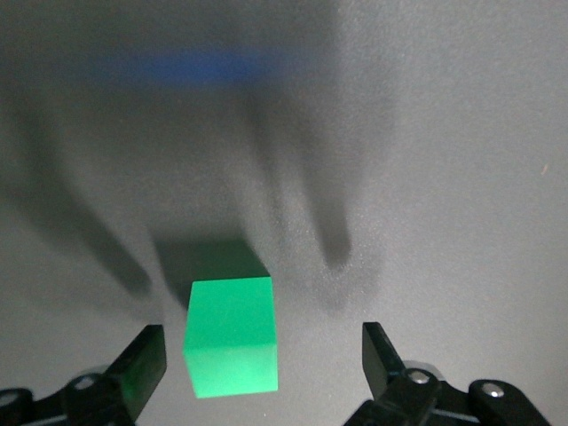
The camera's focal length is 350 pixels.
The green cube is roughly 3.4 cm across.
